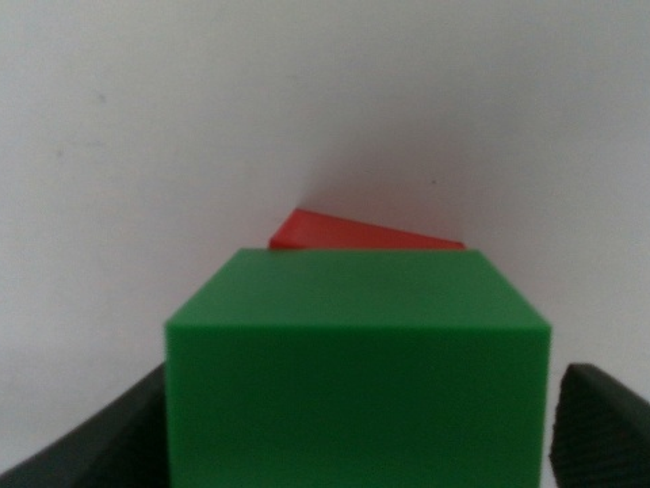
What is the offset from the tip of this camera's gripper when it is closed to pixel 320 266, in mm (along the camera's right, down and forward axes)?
(-10, -28, 14)

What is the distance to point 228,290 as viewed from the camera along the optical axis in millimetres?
111

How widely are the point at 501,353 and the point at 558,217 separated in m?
0.086

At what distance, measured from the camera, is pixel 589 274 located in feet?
0.561

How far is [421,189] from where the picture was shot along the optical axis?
168mm

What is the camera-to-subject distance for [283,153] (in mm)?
168

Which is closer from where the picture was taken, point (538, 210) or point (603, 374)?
point (603, 374)

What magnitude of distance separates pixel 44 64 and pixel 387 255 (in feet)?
0.347

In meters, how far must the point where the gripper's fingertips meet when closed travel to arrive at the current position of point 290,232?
0.064

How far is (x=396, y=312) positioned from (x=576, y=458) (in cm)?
4.4

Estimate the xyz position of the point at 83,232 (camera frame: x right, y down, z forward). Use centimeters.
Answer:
(-6.8, -0.3, 17.3)

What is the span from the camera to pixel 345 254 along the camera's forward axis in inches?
5.94

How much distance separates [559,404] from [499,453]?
0.027 m

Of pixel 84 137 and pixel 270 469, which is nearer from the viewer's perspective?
pixel 270 469

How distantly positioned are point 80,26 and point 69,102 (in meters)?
0.020

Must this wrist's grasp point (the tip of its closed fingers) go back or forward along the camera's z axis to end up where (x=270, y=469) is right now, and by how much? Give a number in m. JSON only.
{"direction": "back", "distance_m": 0.029}

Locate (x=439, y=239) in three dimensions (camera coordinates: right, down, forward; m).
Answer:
(0.032, -0.001, 0.170)

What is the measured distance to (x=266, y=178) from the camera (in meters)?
0.169

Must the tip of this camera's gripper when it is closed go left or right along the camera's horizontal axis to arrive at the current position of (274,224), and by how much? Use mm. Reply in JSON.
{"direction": "left", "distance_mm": 23}

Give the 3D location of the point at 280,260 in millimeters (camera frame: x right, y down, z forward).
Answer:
(-10, 4, 141)

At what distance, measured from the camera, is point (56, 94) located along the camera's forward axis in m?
0.167

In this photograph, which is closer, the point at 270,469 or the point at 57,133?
the point at 270,469

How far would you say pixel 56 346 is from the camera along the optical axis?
17.8 cm

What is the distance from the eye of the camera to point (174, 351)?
8.9cm

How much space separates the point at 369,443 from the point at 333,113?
0.328 feet
